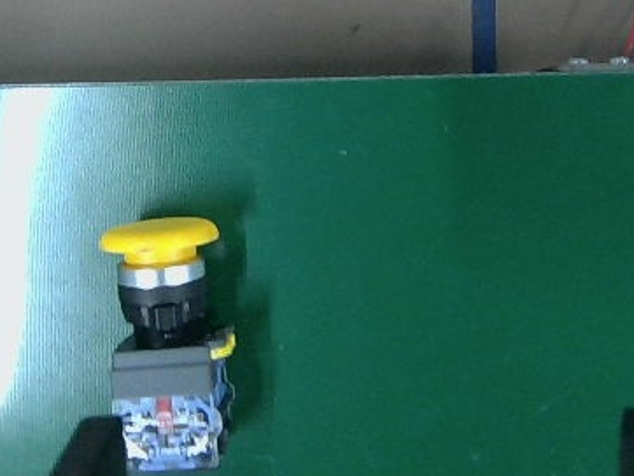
Does the yellow button near 167,242 appear on the left or right relative to the tool tip?
=> Left
How far in the gripper's pointing direction does the yellow button near 167,242 lie beyond the fingertips (inches)?
=> ~4.2 in
